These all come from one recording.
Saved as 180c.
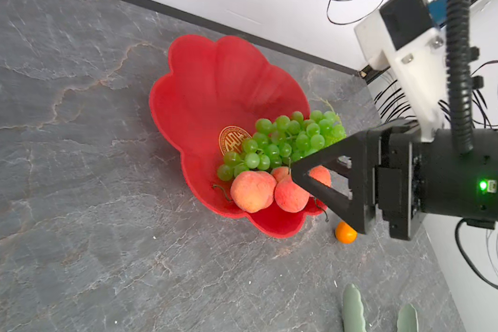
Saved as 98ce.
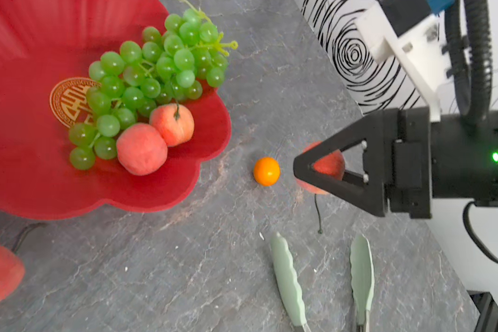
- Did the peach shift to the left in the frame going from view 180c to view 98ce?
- yes
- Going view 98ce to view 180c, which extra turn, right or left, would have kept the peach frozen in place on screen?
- right
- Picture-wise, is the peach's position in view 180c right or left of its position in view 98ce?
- right
